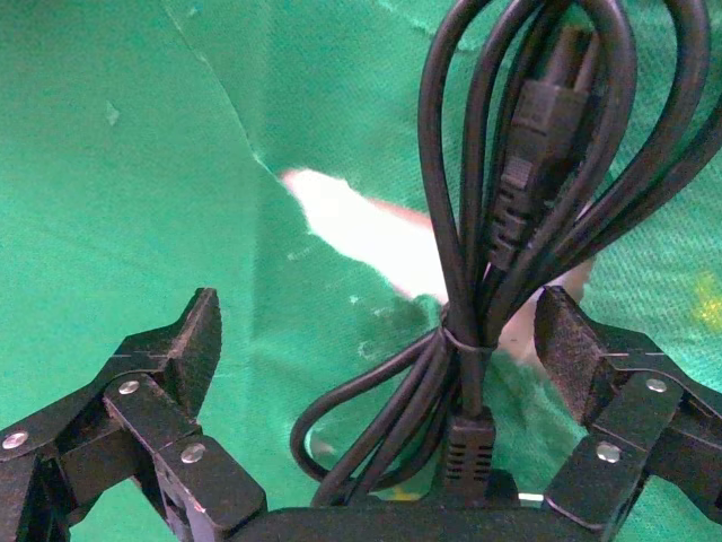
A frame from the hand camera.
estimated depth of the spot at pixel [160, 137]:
0.20 m
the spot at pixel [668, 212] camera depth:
0.15 m
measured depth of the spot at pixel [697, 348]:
0.16 m
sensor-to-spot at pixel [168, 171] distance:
0.20 m
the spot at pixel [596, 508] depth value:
0.07 m
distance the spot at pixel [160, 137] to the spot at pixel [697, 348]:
0.21 m
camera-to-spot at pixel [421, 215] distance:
0.17 m
